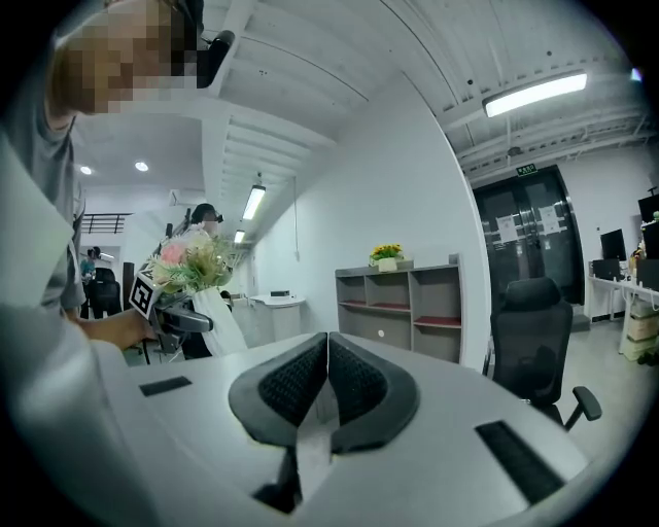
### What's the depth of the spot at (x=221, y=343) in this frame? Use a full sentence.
From the viewpoint of this photo, the spot at (x=221, y=343) is 23.8 centimeters away.

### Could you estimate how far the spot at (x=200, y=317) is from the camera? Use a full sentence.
The camera sees the spot at (x=200, y=317) at a depth of 21.9 centimeters.

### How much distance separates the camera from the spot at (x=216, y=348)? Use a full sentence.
The camera sees the spot at (x=216, y=348) at a depth of 23.4 centimeters.

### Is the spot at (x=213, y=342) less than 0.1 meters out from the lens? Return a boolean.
False

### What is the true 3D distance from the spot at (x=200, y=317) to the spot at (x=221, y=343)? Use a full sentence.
The distance separating the spot at (x=200, y=317) and the spot at (x=221, y=343) is roughly 6.3 centimeters.

